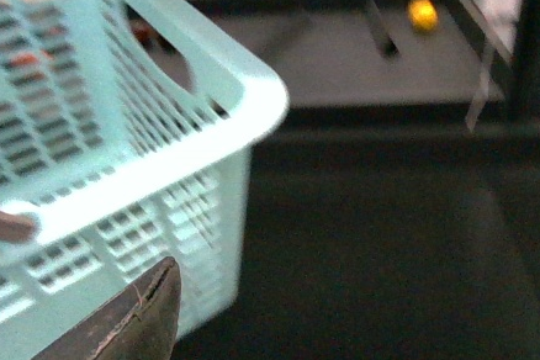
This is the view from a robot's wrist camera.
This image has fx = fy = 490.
- gripper advance to level with the basket at (81,138): 0.332 meters.
- hand lateral shift for the basket at (81,138): Left by 0.251 meters.
